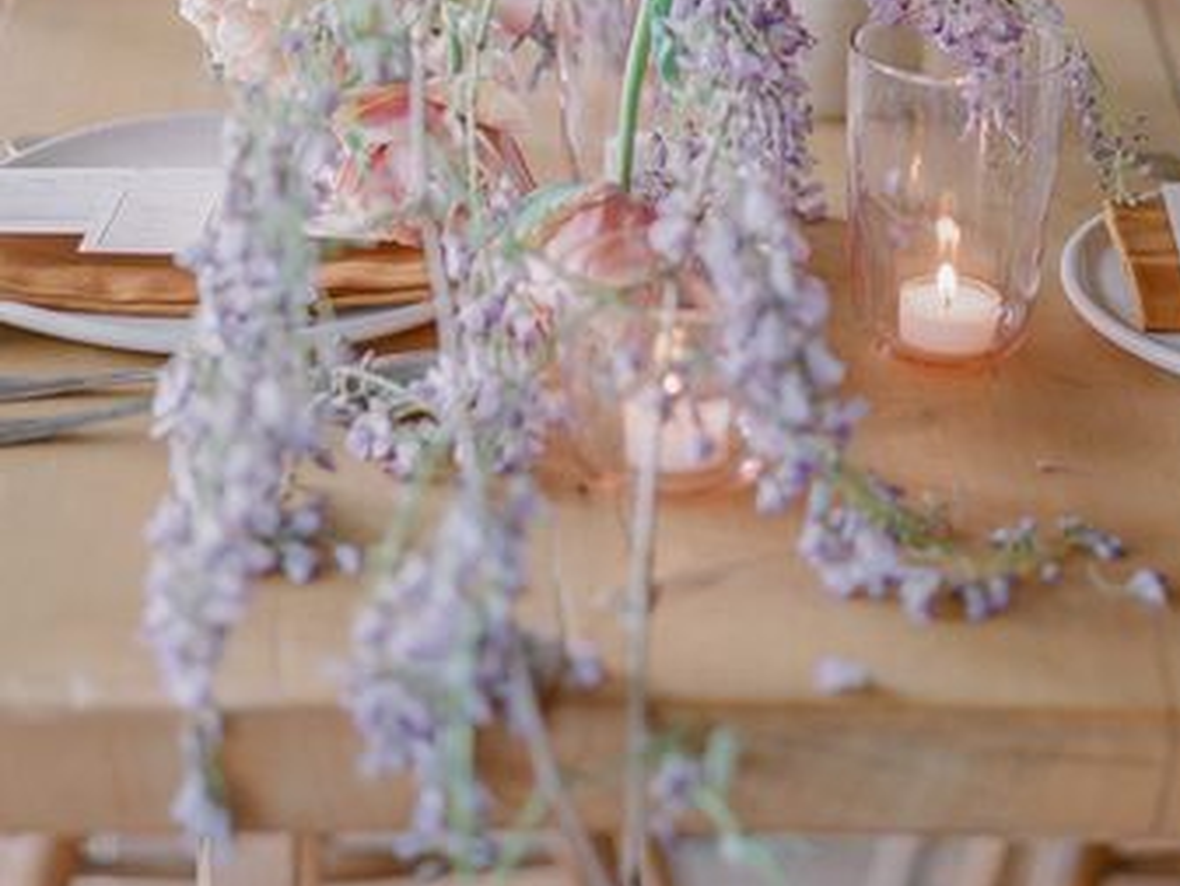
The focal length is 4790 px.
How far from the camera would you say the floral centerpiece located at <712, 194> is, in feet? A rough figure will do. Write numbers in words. Six feet
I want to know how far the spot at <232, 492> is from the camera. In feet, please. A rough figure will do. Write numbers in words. Five feet
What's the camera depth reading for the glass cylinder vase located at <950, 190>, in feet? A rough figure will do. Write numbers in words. Six feet
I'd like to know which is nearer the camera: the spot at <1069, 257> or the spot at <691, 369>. The spot at <691, 369>
